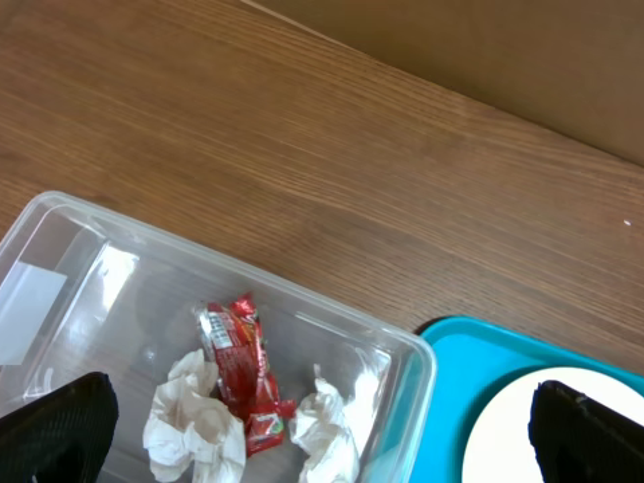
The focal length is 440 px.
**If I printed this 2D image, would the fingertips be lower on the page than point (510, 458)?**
No.

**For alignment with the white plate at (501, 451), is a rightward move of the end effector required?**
yes

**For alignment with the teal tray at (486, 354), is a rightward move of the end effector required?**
yes

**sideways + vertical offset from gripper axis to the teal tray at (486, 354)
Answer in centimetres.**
Shift 14.5 centimetres right and 19.0 centimetres down.

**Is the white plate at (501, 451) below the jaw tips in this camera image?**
Yes.

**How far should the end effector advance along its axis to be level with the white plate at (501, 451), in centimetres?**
Approx. 17.9 centimetres.

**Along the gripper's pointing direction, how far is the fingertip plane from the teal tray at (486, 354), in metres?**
0.237 metres more.

